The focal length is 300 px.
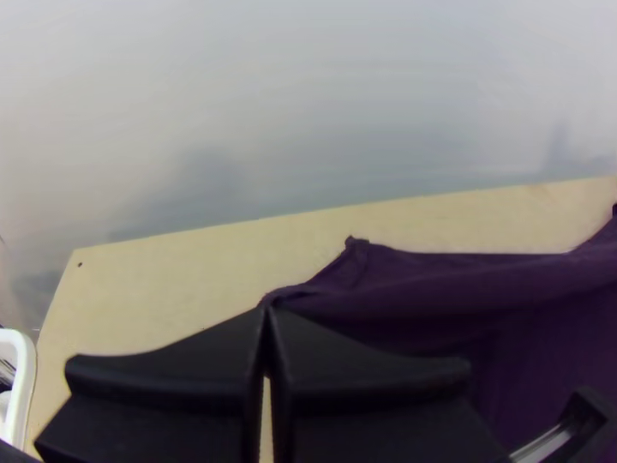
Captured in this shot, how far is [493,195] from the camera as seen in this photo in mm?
294

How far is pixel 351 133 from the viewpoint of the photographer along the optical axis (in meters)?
0.37

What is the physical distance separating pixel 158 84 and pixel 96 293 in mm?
246

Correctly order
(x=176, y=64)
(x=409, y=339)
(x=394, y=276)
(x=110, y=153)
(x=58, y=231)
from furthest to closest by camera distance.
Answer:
1. (x=58, y=231)
2. (x=110, y=153)
3. (x=176, y=64)
4. (x=394, y=276)
5. (x=409, y=339)

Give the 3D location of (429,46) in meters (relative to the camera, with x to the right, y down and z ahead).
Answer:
(0.163, -0.231, 0.300)

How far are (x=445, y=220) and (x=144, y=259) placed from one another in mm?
295

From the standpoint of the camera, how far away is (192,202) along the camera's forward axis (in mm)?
402

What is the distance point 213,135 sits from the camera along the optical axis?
0.34 meters

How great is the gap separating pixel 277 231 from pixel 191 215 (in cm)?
20.6

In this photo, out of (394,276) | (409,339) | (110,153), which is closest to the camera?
(409,339)

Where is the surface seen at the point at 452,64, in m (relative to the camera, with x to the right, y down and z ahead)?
(0.201, -0.220, 0.318)

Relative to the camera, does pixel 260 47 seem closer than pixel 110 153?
Yes

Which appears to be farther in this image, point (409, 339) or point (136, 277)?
point (136, 277)

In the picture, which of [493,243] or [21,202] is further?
[21,202]

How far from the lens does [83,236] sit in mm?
406

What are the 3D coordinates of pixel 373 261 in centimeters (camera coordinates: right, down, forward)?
(5.2, 2.4, 23.3)

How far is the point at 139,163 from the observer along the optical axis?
34.6 centimetres

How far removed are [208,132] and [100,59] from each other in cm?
17.4

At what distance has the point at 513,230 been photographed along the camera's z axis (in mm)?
252

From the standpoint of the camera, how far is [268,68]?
11.82 inches

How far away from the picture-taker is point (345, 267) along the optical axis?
0.759 feet

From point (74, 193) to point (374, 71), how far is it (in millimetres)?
467

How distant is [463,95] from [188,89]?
1.201 ft
